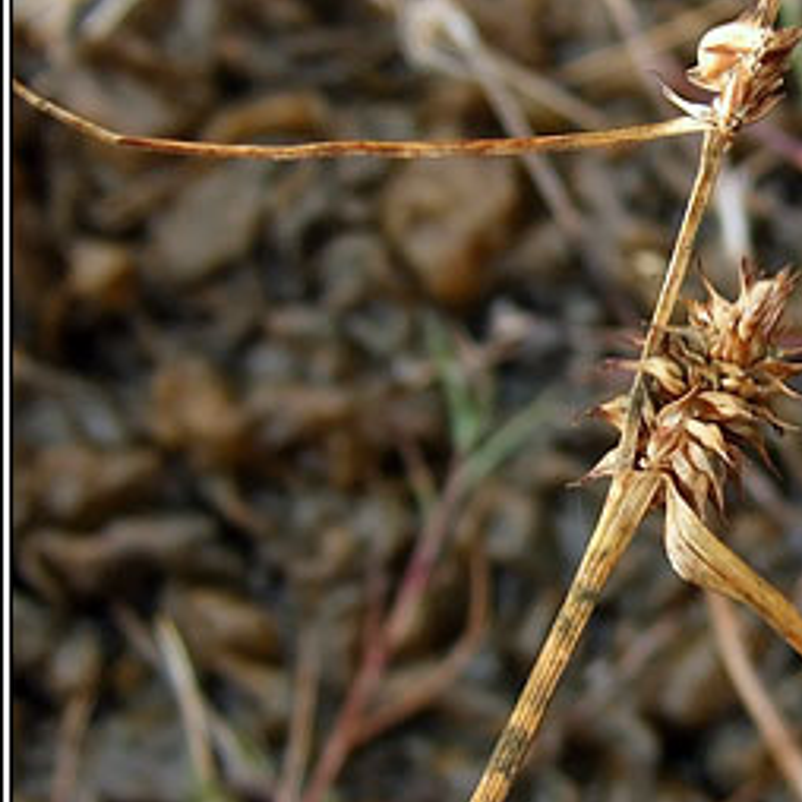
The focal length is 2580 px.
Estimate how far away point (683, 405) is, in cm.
11.1
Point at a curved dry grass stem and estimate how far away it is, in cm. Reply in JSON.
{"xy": [361, 143], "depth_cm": 10.8}
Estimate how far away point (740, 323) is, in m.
0.110
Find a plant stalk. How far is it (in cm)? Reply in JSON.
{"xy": [490, 790], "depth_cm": 11.8}
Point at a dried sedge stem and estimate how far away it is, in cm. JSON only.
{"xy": [727, 115], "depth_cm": 10.8}
